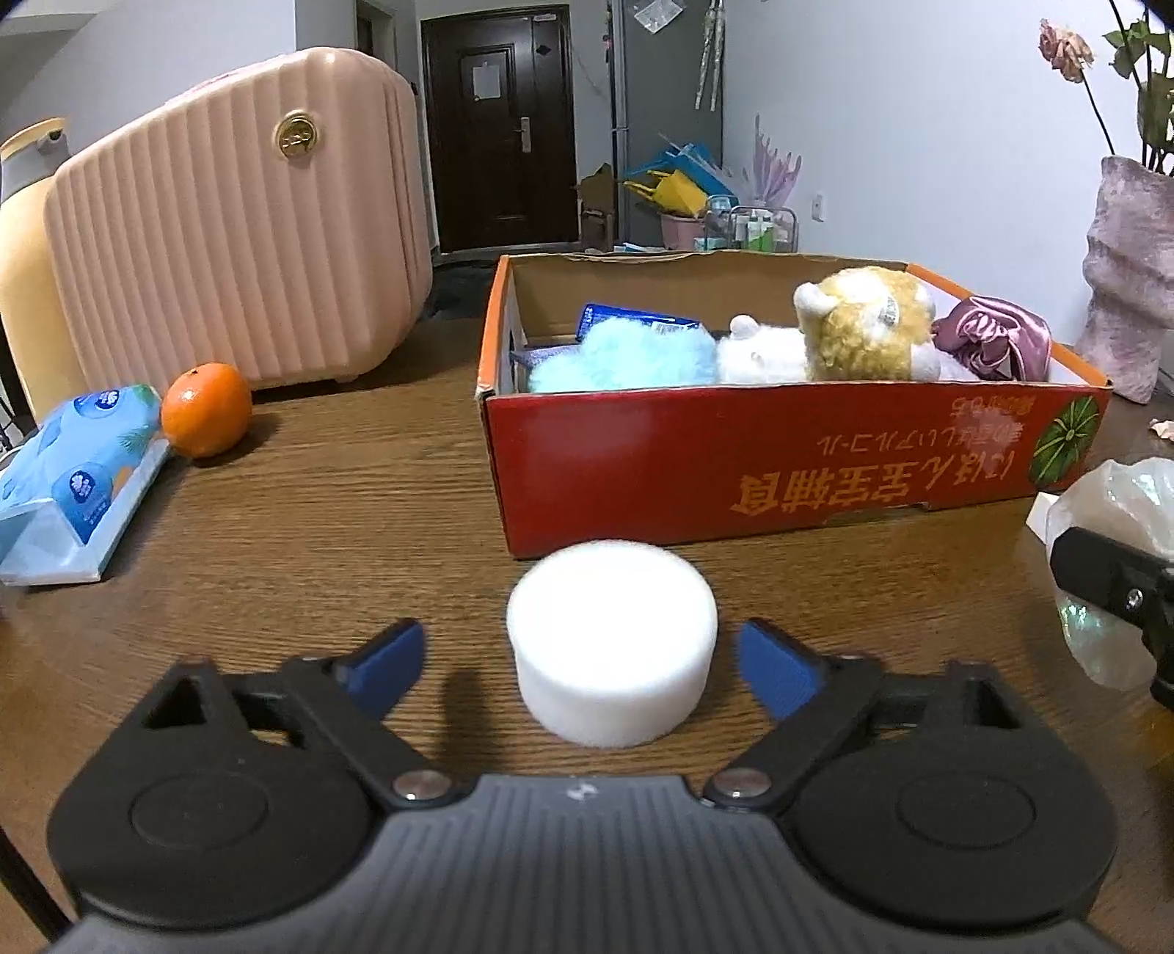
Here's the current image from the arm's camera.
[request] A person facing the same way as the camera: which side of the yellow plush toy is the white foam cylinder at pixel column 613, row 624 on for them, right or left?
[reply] left
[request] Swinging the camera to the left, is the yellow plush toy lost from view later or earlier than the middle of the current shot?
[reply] earlier
